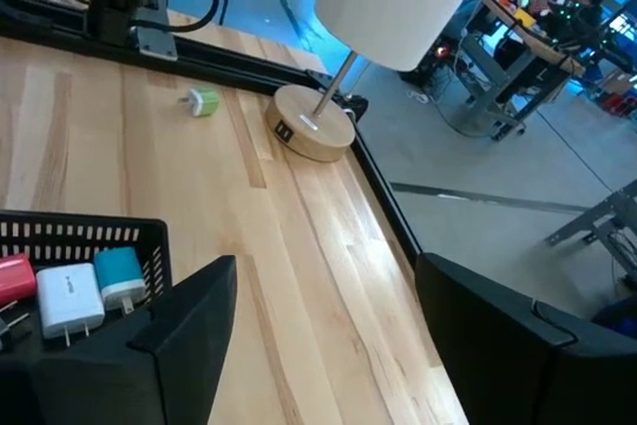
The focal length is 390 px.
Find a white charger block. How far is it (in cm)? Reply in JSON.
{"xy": [72, 312], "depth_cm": 27.1}
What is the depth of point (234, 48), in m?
0.66
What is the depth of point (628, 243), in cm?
273.7
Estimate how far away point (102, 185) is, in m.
0.38
